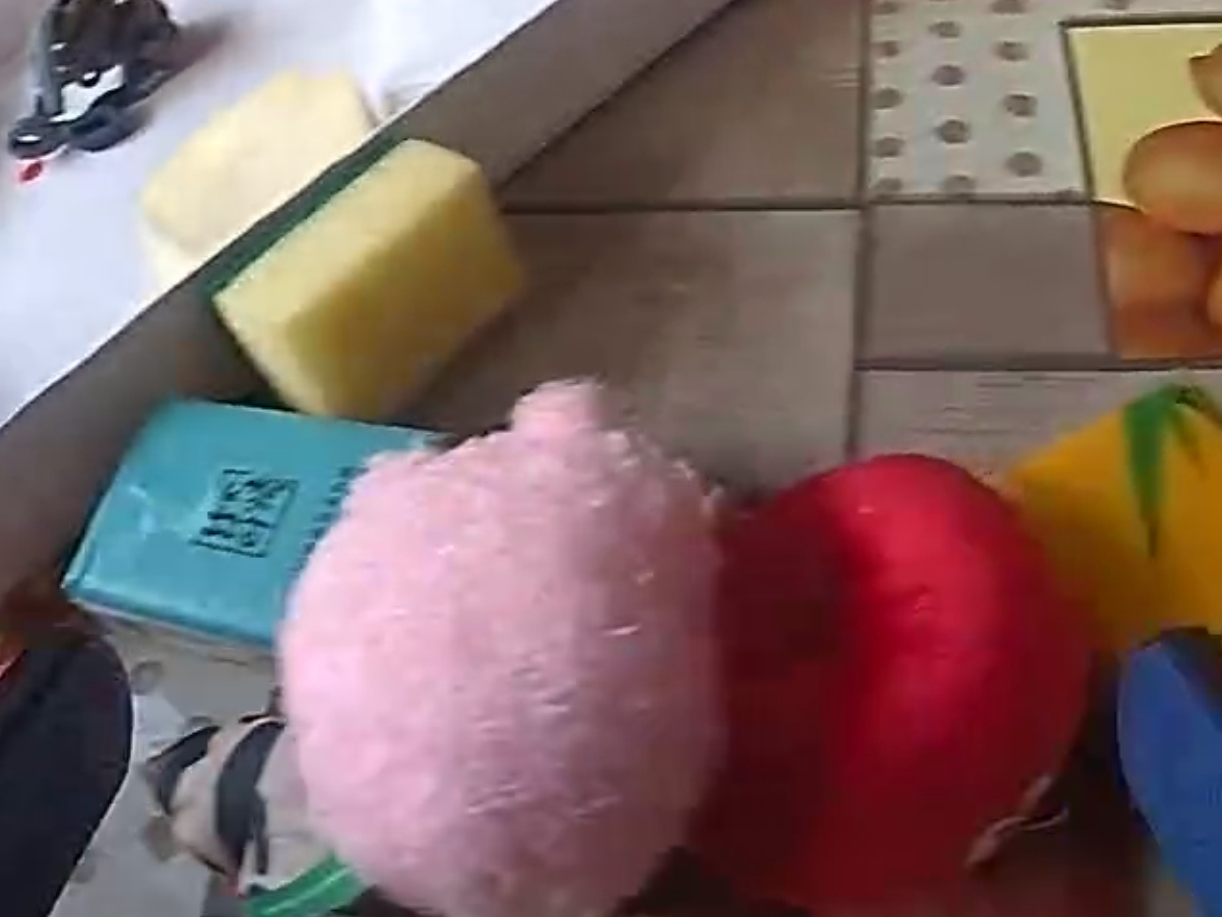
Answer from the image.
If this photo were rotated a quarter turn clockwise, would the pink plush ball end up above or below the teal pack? Below
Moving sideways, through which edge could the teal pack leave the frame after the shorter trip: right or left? Left
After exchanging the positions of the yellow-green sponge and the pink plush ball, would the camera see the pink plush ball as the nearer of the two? No
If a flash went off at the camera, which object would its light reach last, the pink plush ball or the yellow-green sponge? The yellow-green sponge
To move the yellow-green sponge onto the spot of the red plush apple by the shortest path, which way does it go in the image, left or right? Right
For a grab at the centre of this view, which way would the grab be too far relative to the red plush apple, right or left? Left
